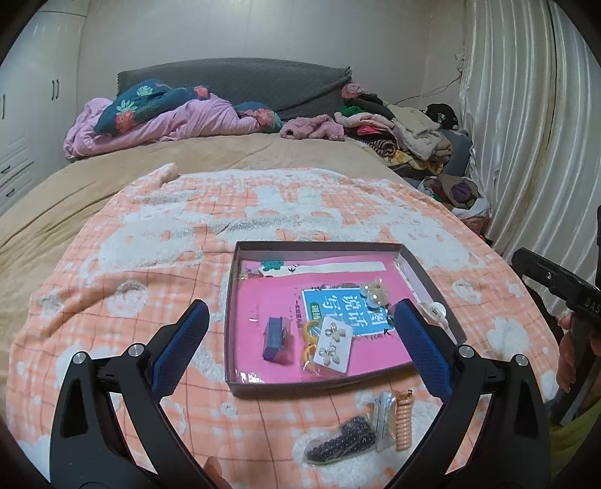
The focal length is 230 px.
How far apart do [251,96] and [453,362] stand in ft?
6.687

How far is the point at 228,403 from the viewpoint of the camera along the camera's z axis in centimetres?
18.4

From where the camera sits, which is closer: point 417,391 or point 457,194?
point 417,391

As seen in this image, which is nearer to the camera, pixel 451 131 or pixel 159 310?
pixel 159 310

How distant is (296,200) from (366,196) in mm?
239

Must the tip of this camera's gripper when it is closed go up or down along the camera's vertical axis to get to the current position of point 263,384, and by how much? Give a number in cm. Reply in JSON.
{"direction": "down", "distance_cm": 9.8}

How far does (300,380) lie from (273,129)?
4.787 feet

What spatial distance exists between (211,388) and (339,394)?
0.452 feet

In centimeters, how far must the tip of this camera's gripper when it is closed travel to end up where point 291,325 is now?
16.8

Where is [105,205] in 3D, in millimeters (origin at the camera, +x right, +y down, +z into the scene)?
(-542, -95, 473)

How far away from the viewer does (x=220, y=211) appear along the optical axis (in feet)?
1.610

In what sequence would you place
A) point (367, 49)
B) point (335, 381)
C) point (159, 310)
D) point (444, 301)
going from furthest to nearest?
point (367, 49) > point (444, 301) > point (159, 310) > point (335, 381)

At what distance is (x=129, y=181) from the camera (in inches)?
24.64

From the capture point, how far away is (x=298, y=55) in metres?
1.607

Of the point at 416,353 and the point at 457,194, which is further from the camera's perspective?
the point at 457,194

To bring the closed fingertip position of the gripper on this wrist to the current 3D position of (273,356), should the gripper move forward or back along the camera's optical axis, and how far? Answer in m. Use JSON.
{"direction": "forward", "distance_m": 0.099}

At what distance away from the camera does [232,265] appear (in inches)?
12.16

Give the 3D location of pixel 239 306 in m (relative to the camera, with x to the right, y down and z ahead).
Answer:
(-0.081, 0.090, 0.294)

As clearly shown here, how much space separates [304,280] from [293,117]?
179.9cm

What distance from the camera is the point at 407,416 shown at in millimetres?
167

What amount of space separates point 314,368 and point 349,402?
5.8cm

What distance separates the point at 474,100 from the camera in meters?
1.214

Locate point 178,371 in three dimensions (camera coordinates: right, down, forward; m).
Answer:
(-0.046, 0.051, 0.069)

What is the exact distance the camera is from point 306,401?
0.655 feet

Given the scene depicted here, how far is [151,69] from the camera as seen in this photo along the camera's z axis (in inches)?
51.77

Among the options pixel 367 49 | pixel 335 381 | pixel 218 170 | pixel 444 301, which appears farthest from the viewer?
pixel 367 49

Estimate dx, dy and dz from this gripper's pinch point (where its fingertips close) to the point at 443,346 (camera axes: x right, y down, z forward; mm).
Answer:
(55, 6, -62)
